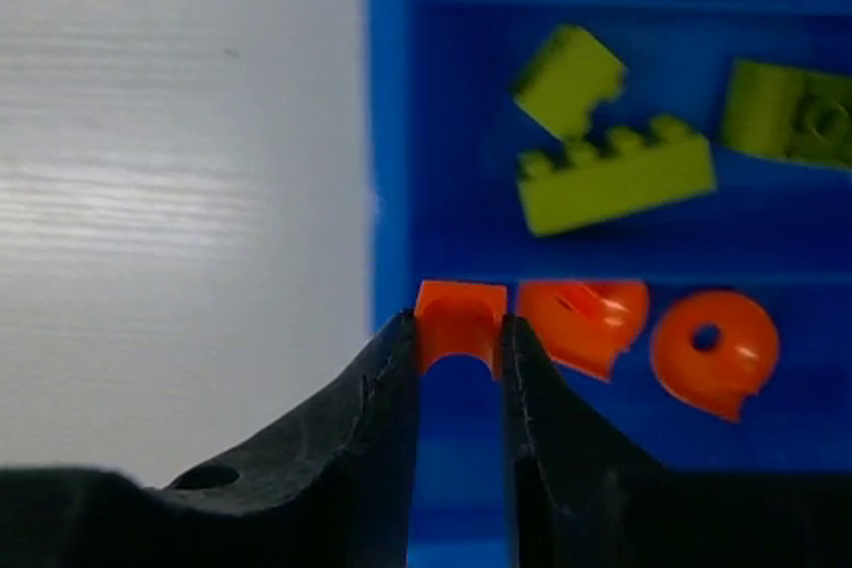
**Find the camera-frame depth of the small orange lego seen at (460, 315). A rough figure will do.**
13 cm

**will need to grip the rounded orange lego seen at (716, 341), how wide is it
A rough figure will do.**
5 cm

